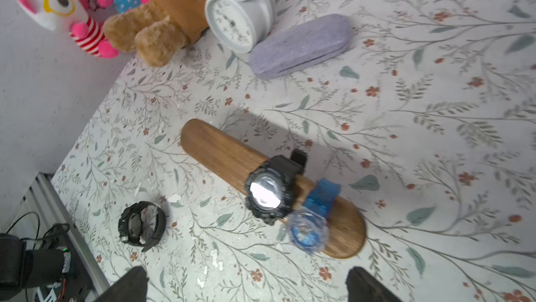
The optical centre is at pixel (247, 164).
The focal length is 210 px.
Could you estimate the x, y, z coordinates of the chunky black watch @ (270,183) relative to the camera? I'd like them in mm, and the axes are x right, y down, z forward. -> 22, 21, 211
